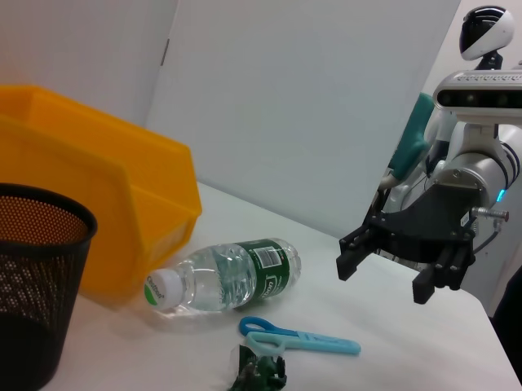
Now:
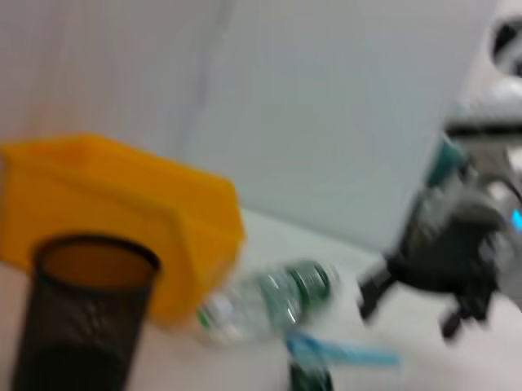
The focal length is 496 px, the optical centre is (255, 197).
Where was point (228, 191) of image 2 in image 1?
[186, 160]
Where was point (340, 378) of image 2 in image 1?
[293, 362]
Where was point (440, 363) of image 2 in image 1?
[399, 351]
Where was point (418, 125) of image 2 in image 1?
[390, 109]
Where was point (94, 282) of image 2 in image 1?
[20, 243]
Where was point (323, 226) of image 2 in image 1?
[288, 210]
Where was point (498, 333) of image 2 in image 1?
[460, 324]
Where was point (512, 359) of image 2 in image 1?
[473, 350]
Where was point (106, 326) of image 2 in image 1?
[25, 289]
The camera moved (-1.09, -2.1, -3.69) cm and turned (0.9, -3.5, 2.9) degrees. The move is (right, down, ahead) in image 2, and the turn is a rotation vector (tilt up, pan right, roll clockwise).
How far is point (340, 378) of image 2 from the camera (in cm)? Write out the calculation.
Match in image 1: (293, 362)
Lens distortion: small
With the camera's turn undone = (293, 362) rotated by (-0.9, 3.5, -2.9) degrees = (333, 369)
Parallax in y = 369 - 378 = -9 px, too small to triangulate
Depth: about 44.9 cm
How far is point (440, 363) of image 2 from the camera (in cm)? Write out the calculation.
Match in image 1: (399, 351)
Lens distortion: small
With the camera's turn undone = (399, 351) rotated by (-0.9, 3.5, -2.9) degrees = (441, 354)
Parallax in y = 354 - 363 = -9 px, too small to triangulate
Depth: about 52.4 cm
